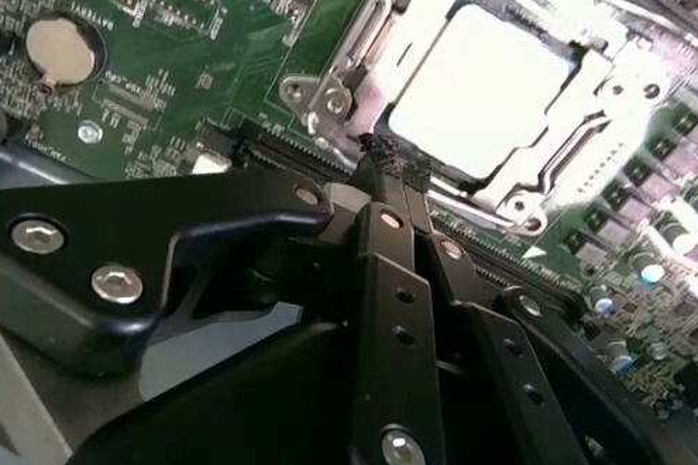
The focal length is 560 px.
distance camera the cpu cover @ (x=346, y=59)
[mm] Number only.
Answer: 163
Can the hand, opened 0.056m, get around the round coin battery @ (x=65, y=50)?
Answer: Yes.
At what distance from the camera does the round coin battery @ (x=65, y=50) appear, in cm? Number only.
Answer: 16.4
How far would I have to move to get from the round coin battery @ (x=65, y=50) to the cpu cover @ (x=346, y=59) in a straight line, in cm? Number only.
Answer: 8.3
